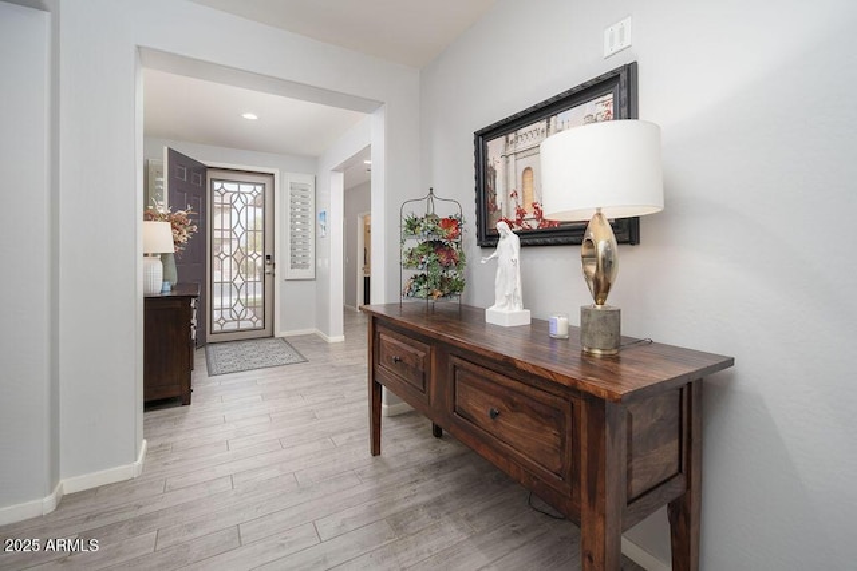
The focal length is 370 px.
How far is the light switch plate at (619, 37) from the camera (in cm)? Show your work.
Opposite edges: (630, 17), (604, 57)
Physical span ≈ 19.0 cm
Apparent span = sqrt((630 - 604)^2 + (57 - 17)^2) = 48 px
Distance = focal length * physical span / apparent span = 370 * 19.0 / 48 = 146.5 cm
